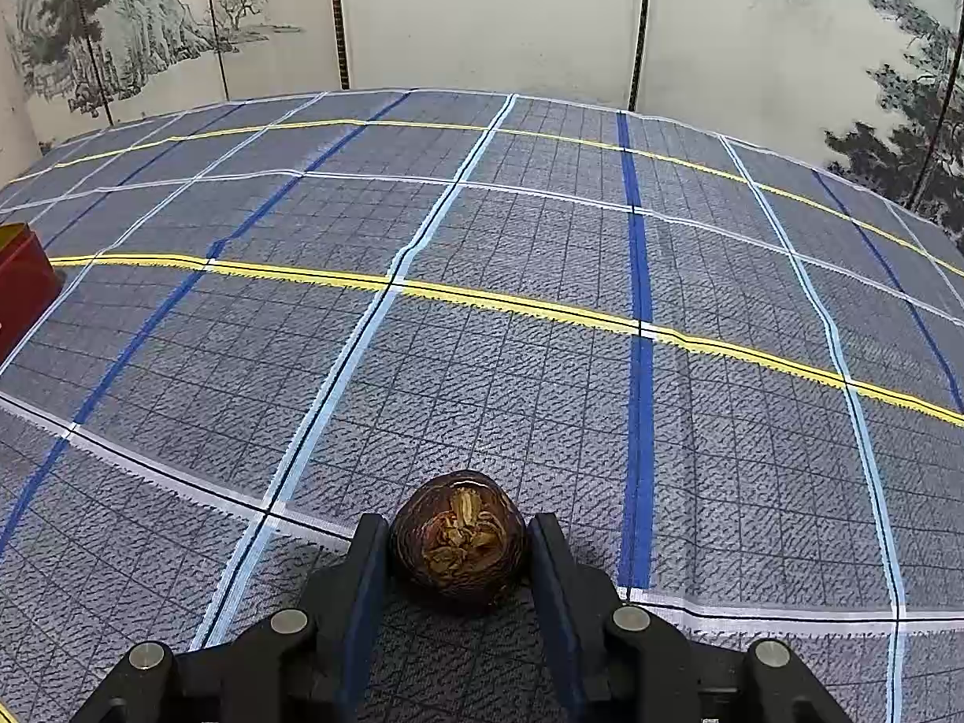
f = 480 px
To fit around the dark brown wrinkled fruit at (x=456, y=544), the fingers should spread 3.3 cm.
